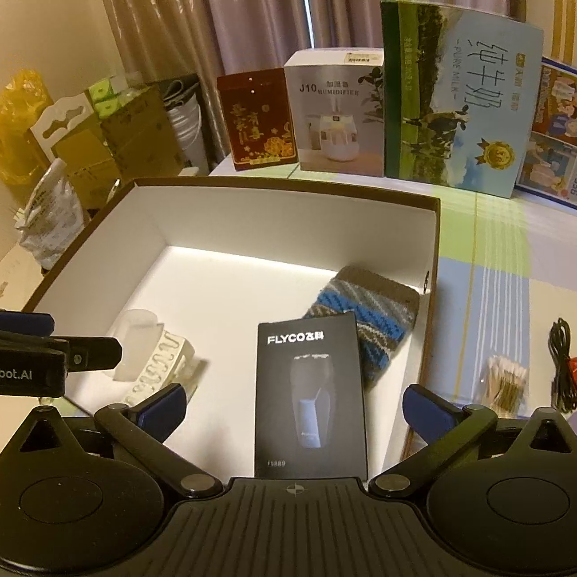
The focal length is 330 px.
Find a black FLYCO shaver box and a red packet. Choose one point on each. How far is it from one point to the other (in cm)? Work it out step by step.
Black FLYCO shaver box: at (309, 373), depth ≈ 23.7 cm
Red packet: at (254, 99), depth ≈ 42.2 cm
Difference in the image plane ≈ 36.3 cm
Depth difference = 42.2 - 23.7 = 18.5 cm
Total distance = √(difference in the image plane² + depth difference²) = √(36.3² + 18.5²) = 40.7 cm
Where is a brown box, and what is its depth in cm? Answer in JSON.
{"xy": [134, 143], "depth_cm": 89.3}
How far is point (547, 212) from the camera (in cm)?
38.5
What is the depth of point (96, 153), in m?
0.798
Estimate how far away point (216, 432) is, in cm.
27.7
